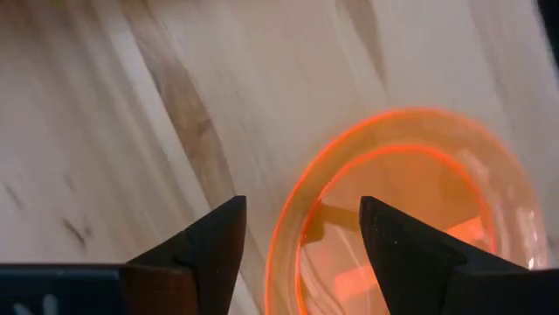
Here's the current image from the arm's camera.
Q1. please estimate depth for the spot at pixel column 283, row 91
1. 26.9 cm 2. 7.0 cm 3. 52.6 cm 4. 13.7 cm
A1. 4.

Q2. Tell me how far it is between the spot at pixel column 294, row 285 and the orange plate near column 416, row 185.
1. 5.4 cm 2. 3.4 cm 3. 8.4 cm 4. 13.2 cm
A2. 3.

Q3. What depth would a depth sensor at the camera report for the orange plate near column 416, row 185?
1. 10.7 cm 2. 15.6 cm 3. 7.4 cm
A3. 2.

